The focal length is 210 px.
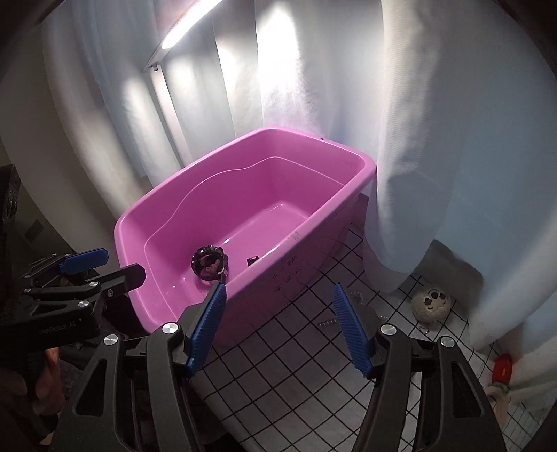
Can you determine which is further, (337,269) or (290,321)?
(337,269)

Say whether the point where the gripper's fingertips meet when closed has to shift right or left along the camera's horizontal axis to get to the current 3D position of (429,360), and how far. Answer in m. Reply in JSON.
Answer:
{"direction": "right", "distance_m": 0.057}

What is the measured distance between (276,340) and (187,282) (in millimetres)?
212

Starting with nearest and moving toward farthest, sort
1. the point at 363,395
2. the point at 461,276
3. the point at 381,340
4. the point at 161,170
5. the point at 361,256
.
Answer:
the point at 381,340
the point at 363,395
the point at 461,276
the point at 361,256
the point at 161,170

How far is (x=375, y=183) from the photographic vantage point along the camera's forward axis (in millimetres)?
257

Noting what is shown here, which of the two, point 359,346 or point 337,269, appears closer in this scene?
point 359,346

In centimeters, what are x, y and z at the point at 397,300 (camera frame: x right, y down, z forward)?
(20.5, 10.9, 32.1)

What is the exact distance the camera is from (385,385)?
0.157 feet

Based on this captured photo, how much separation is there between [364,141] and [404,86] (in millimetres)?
184

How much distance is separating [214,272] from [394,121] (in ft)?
1.153

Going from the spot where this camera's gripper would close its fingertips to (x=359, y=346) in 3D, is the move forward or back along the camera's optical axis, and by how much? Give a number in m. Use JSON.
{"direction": "back", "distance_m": 0.055}

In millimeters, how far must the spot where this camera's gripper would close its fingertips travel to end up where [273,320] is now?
229

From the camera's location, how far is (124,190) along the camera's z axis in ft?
1.431

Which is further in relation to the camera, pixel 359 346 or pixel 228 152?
pixel 228 152

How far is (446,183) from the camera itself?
18.1 cm

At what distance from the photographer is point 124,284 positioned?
114mm

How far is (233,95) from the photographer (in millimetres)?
380

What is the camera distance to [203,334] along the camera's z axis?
0.077 meters

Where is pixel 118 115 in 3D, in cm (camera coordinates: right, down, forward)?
(-36.6, -27.6, 32.3)

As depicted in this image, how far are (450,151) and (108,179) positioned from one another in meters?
0.605

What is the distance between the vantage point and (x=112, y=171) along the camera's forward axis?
0.384m

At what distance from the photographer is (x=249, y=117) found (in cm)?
44.0

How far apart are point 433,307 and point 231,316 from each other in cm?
30.0

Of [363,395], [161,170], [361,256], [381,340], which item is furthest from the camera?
[161,170]

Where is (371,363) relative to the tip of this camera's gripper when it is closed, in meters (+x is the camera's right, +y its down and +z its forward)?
(0.031, 0.008, -0.068)

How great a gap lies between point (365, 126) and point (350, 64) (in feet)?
0.347

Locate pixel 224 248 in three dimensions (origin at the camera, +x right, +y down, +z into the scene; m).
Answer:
(-0.116, 0.023, 0.440)
